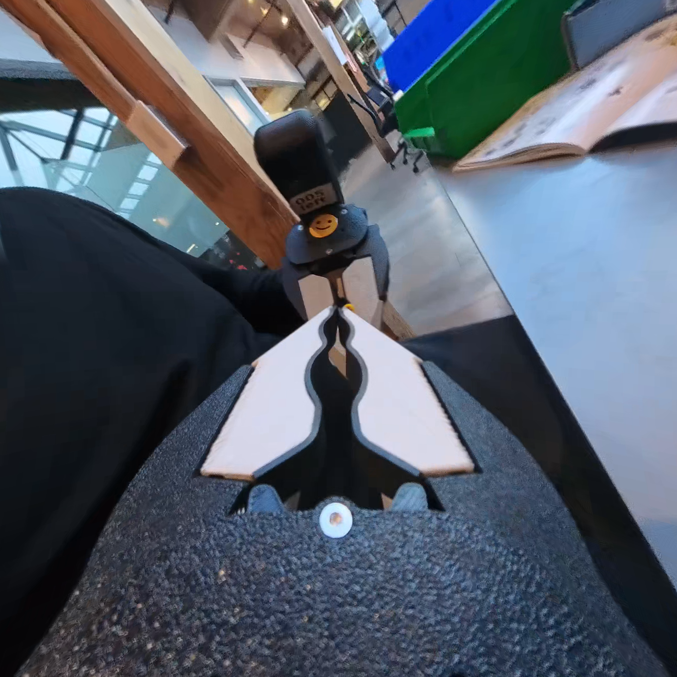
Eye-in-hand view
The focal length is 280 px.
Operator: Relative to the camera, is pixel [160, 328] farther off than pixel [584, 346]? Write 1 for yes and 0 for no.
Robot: 1
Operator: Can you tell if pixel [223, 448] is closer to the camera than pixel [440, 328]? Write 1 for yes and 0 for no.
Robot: 1
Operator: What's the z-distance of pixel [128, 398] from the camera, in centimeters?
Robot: That's 21.0 cm.
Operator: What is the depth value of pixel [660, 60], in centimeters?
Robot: Around 21.5 cm.
